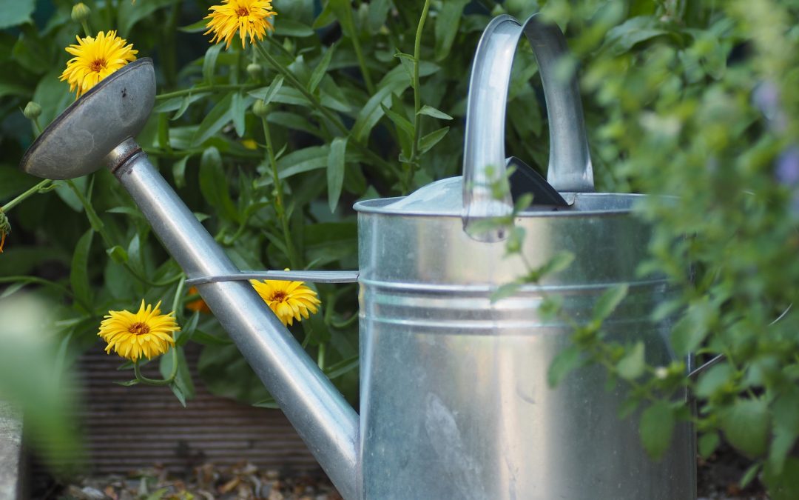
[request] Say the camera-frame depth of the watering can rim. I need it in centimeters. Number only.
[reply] 85.7
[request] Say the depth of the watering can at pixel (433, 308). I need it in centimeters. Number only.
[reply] 88.6
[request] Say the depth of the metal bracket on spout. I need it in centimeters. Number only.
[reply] 94.8
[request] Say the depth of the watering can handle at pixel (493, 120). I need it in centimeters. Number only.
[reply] 84.0
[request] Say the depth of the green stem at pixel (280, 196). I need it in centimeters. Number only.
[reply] 115.7
